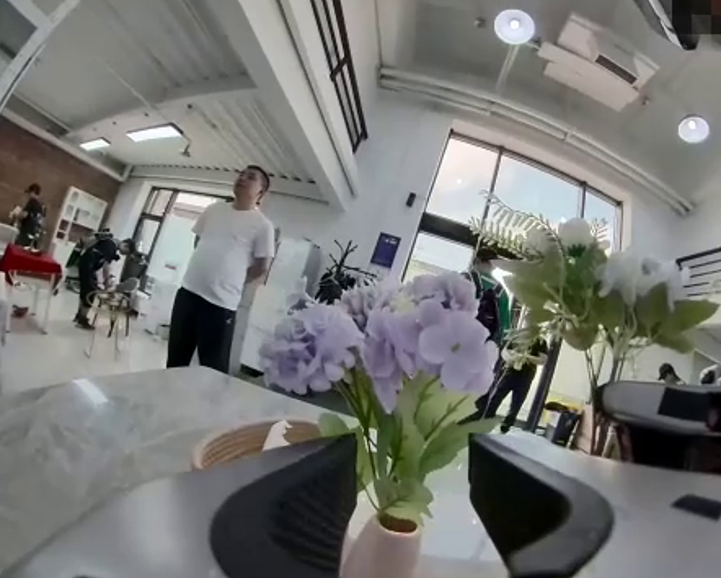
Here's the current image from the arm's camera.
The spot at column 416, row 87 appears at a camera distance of 3.71 meters.
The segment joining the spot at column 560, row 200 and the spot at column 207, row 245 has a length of 5.13 meters.
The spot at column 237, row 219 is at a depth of 1.51 meters.
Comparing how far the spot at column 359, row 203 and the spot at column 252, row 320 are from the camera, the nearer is the spot at column 252, row 320.
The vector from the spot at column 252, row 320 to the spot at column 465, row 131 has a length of 4.71 meters.
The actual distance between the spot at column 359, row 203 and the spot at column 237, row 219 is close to 2.56 meters.
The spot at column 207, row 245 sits 1.46 meters from the camera.
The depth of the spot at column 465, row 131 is 3.91 meters.
